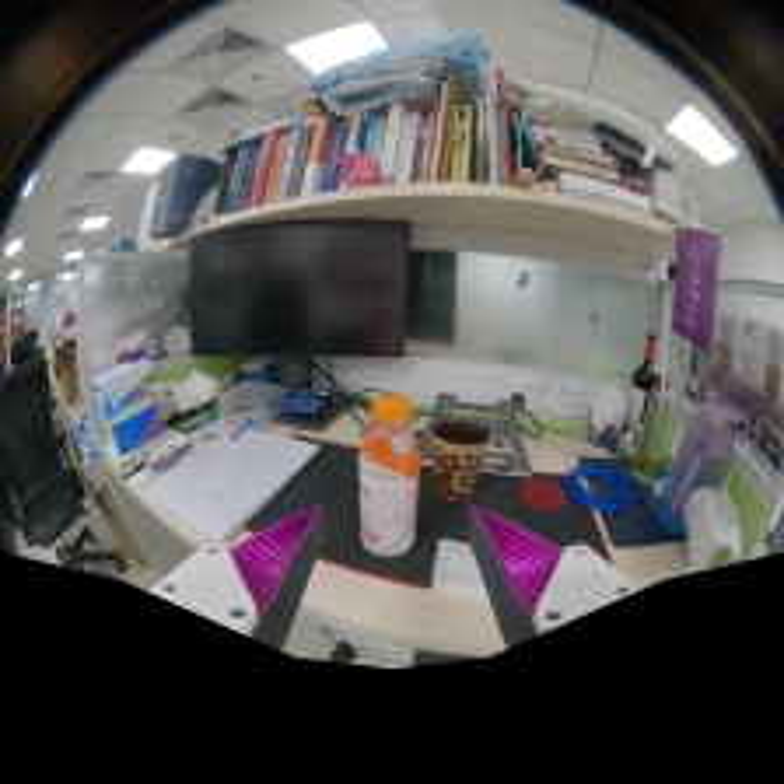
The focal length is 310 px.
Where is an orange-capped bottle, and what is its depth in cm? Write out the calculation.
Pixel: (390, 460)
Endpoints: (362, 476), (418, 476)
Size in the image = 418 - 362 = 56 px
Physical size ≈ 5.6 cm
Distance = focal length * physical size / size in the image = 310 * 5.6 / 56 = 31.0 cm
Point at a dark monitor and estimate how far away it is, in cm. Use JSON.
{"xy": [330, 288], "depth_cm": 64.7}
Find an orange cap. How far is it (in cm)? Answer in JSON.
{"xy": [390, 411], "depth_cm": 28.8}
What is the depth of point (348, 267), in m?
0.63
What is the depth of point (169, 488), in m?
0.39
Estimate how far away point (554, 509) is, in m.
0.40
